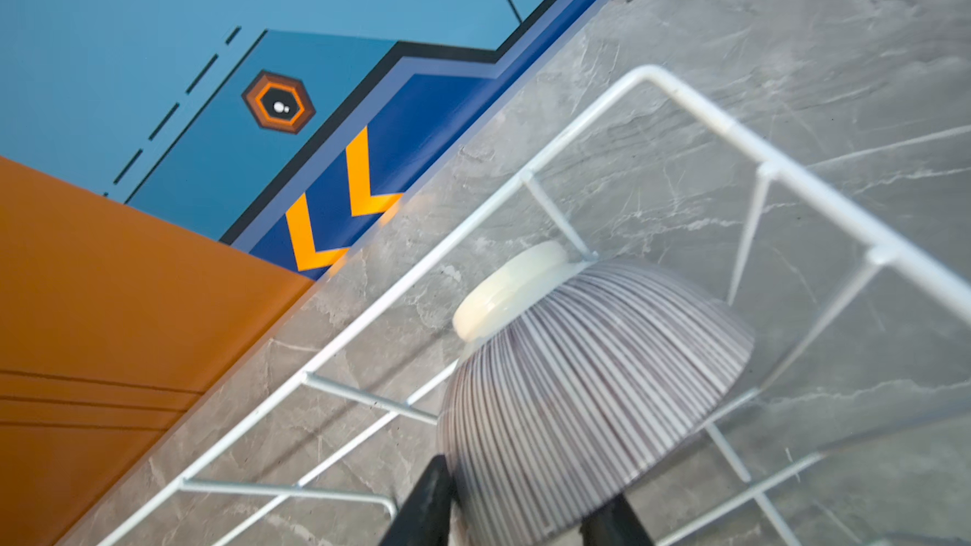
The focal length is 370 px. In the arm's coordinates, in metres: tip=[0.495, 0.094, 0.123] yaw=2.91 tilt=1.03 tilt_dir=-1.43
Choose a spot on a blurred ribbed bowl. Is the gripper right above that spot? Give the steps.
Blurred ribbed bowl: pixel (593, 387)
Spot straight below the gripper: (510, 471)
Error right in the image ≈ 0.028 m
Error up in the image ≈ 0.016 m
Image right, in the arm's axes = (cos(yaw), sin(yaw)) = (cos(2.91), sin(2.91)) = (-0.973, 0.230)
Image up, in the arm's axes = (-sin(yaw), cos(yaw)) = (-0.230, -0.973)
Move = error right × image right + error up × image up = 0.028 × (-0.973, 0.230) + 0.016 × (-0.230, -0.973) = (-0.031, -0.009) m
New position = tip + move = (0.495, 0.094) + (-0.031, -0.009) = (0.464, 0.085) m
Distance to move = √((-0.031)² + (-0.009)²) = 0.032 m
Lined up (within 0.02 m)? 0.032 ≥ 0.02, so no
